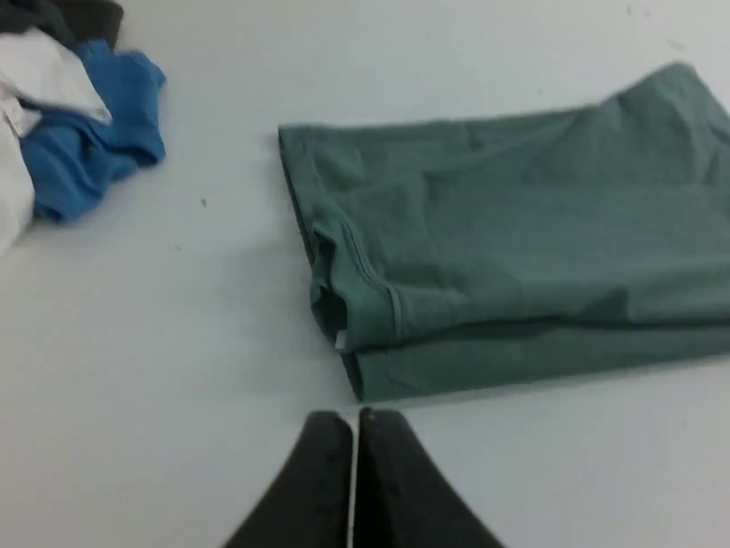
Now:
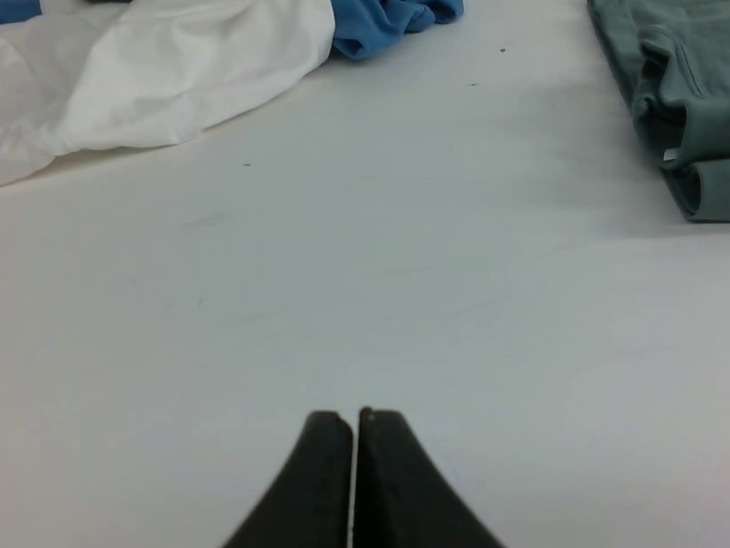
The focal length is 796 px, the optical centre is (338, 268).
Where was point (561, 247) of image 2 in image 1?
[253, 440]
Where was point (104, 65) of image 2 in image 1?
out of view
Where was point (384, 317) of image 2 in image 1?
[93, 547]
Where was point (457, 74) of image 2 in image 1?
[161, 234]
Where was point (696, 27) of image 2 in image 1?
[361, 198]
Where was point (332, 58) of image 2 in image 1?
[35, 223]
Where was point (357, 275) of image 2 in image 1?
[67, 499]
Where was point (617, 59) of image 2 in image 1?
[303, 219]
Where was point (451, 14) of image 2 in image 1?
[153, 160]
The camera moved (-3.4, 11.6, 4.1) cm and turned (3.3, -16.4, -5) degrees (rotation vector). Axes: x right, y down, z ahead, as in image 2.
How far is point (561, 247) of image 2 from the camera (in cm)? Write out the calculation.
Match in image 1: (253, 440)
Lens distortion: small
Corrected for the turn = (253, 440) rotated by (-3.3, 16.4, 5) degrees = (466, 492)
Disparity in y = 492 - 247 = 245 px
Pixels from centre = 492 - 268 = 224 px
Depth = (focal length * move down - pixels from centre * move ahead) / disparity = (796 * 11.6 - 224 * 4.1) / 245 = (9233.6 - 918.4) / 245 = 8315.2 / 245 = 33.9 cm
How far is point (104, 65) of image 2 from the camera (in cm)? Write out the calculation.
Match in image 1: out of view, so can't triangulate
Depth by eye ~ 41.4 cm
